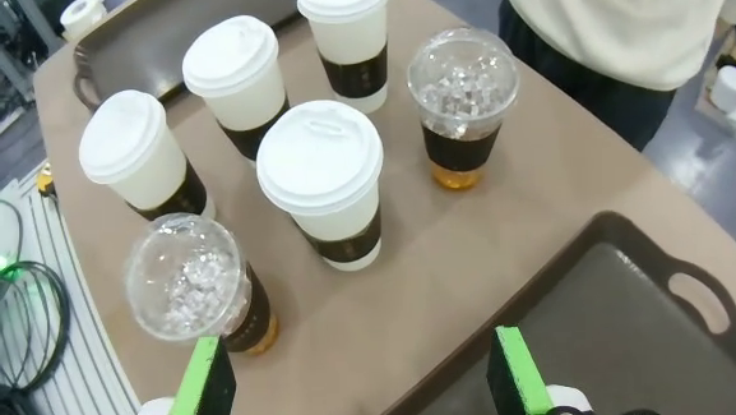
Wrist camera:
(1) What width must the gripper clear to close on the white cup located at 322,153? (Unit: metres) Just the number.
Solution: 0.080
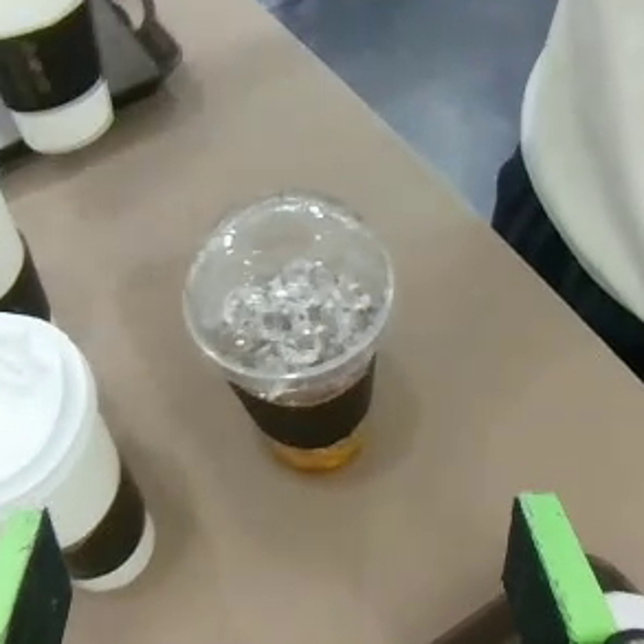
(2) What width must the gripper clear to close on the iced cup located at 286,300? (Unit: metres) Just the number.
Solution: 0.083
